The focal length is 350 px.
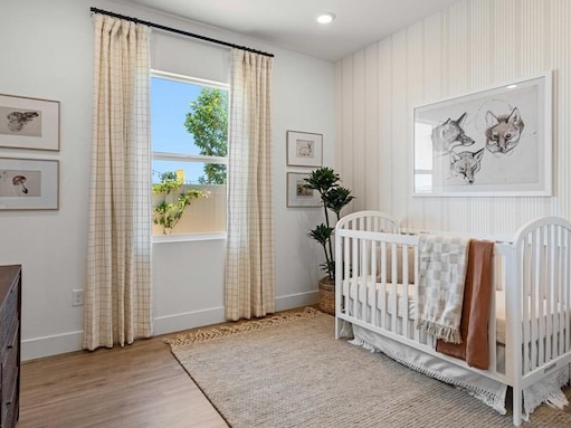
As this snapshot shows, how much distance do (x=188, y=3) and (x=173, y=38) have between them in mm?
321

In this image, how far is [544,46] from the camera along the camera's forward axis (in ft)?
7.28

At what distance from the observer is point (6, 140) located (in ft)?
7.52

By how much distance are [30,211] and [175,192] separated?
1.05 metres

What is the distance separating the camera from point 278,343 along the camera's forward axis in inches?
104

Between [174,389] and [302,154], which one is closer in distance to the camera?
[174,389]

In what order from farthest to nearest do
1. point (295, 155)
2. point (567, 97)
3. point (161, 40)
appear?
point (295, 155) > point (161, 40) > point (567, 97)

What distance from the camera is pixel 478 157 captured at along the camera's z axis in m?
2.57

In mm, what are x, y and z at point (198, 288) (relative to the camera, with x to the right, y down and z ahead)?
(-765, 654, 3065)

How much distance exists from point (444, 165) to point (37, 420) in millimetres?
3055

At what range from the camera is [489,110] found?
2506 mm

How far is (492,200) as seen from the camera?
2.50 meters

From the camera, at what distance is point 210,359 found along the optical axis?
239 cm

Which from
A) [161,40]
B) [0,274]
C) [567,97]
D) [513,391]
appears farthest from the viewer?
[161,40]

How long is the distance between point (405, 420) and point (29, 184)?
271 centimetres

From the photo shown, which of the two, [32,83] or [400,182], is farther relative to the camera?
[400,182]

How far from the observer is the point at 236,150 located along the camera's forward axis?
313cm

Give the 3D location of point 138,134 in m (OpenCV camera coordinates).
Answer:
(-1.14, -0.61, 2.67)

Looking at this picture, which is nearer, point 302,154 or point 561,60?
point 561,60

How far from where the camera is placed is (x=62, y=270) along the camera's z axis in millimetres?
2483

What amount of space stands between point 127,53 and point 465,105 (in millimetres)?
2602

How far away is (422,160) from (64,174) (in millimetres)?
2798

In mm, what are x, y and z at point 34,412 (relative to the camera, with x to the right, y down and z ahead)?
(-1280, 1011, 1780)
